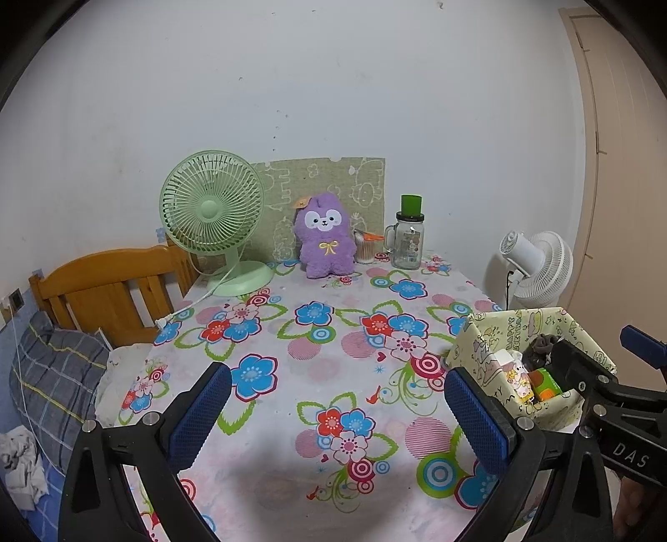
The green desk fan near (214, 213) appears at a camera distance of seventeen inches.
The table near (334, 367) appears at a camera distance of fourteen inches.
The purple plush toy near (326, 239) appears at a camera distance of twenty-three inches.
